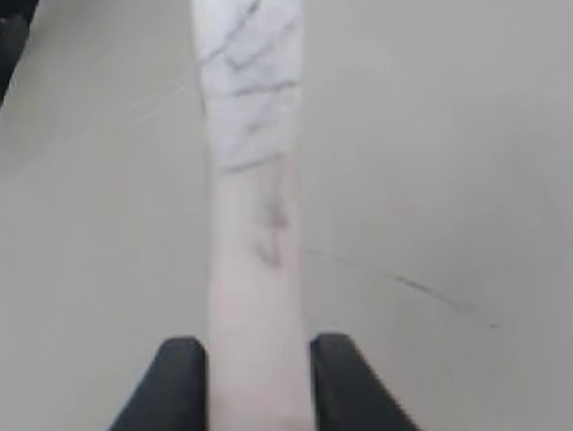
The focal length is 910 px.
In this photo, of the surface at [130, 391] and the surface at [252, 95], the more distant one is the surface at [130, 391].
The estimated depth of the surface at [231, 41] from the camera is 95 millimetres.
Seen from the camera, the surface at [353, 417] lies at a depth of 96 millimetres.
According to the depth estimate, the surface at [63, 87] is 895 millimetres from the camera.
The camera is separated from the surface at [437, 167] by 490 millimetres.
